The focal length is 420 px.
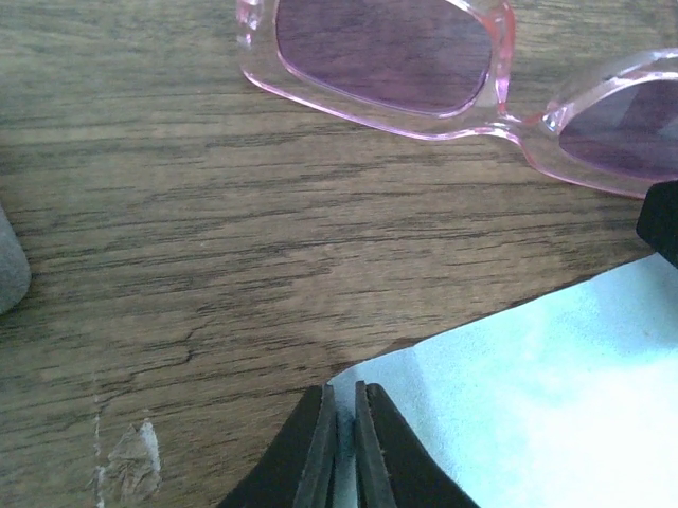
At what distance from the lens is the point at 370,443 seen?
6.6cm

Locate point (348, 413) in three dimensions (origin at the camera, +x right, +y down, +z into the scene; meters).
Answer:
(0.001, 0.037, 0.098)

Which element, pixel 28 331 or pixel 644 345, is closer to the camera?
pixel 28 331

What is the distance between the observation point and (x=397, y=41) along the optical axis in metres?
0.125

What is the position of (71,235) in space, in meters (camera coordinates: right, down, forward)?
(-0.064, -0.005, 0.097)

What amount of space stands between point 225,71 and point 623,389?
0.462 ft

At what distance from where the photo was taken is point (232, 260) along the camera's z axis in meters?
0.102

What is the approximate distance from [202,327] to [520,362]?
0.269 feet

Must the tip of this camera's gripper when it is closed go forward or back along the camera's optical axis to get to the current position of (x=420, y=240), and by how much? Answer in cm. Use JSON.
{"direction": "forward", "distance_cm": 1.8}

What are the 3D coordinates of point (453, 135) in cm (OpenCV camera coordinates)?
(3.2, -3.5, 12.1)

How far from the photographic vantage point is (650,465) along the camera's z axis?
110 millimetres

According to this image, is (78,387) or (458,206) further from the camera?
(458,206)

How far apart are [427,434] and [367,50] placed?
0.108 metres

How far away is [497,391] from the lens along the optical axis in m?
0.107

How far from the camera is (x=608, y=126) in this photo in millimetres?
133

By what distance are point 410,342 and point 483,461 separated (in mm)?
34

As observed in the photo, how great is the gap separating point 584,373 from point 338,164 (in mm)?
88

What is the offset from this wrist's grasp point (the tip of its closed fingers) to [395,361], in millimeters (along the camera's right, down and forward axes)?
(13, -9, 9)

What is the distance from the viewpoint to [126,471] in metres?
0.088

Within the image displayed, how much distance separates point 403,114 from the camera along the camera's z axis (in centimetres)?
12.0

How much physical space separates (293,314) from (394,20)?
95 mm

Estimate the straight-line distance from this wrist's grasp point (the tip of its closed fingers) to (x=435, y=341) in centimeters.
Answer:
2.9

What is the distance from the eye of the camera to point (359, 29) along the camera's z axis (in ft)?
0.406

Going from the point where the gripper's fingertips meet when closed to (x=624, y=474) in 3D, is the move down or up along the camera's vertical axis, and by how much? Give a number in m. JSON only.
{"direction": "down", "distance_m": 0.023}

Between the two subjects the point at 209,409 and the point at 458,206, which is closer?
the point at 209,409
